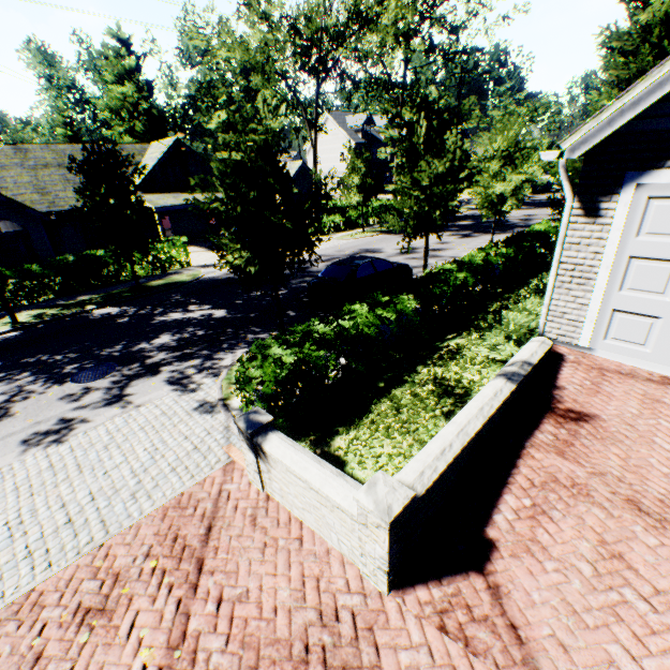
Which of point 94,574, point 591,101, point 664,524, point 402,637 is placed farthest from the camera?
point 591,101

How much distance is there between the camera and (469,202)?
44100 millimetres

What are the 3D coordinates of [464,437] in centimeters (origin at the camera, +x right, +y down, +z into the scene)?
(166, 131, 437)

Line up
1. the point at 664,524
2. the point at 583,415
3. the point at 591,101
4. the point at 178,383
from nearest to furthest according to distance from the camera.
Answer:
the point at 664,524, the point at 583,415, the point at 178,383, the point at 591,101

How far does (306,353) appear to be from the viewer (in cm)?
663

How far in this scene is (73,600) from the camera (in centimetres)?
432

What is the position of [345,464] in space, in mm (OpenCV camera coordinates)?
(181, 2185, 5760)

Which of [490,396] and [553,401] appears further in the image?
[553,401]

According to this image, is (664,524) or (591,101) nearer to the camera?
(664,524)

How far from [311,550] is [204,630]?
4.59 feet

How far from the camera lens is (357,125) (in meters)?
47.3

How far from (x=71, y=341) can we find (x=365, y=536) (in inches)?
503

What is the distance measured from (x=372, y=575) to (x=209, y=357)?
25.9 ft

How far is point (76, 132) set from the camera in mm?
55231

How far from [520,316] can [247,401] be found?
228 inches

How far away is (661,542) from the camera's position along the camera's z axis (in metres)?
3.47

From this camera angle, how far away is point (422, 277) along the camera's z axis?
1070cm

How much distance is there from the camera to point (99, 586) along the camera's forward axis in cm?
445

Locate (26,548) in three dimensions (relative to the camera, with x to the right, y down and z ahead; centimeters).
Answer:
(-460, 318, 509)

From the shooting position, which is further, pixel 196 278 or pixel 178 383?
pixel 196 278

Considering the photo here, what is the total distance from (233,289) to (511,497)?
14371 millimetres

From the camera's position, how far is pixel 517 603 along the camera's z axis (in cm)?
337

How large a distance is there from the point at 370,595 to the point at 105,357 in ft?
34.1
